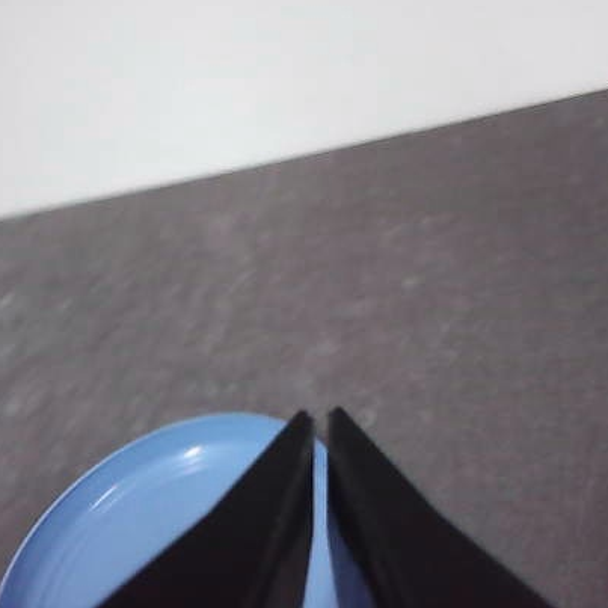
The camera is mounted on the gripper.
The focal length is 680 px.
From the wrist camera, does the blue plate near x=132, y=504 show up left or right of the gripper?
Left.

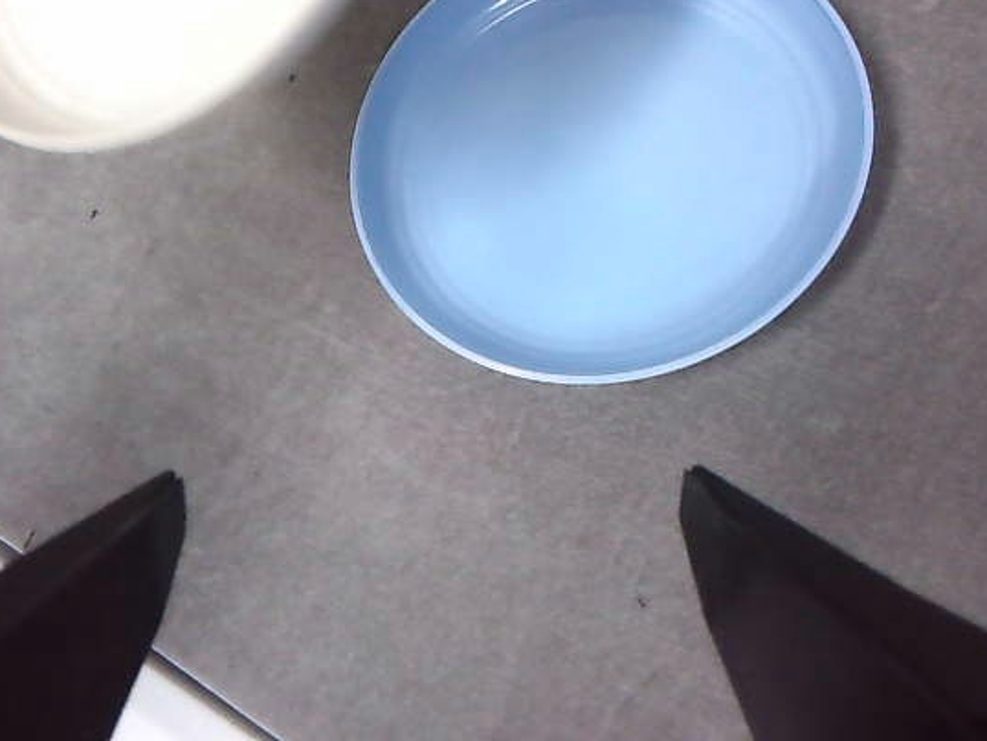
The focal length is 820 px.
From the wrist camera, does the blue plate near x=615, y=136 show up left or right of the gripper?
Right.

